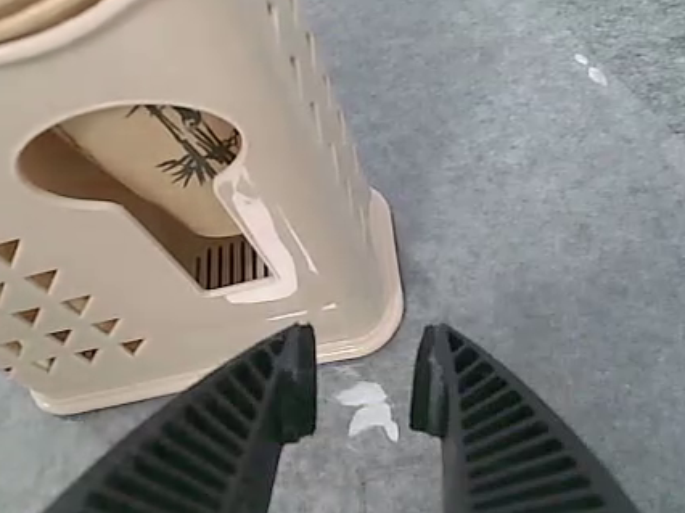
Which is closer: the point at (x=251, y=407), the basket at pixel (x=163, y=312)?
point at (x=251, y=407)
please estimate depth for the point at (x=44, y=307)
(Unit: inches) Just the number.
8.3
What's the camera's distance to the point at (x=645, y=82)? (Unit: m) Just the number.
0.282
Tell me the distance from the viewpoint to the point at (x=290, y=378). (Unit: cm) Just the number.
12.2
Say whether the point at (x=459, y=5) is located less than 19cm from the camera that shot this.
no
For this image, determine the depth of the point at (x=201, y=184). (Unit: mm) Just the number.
182
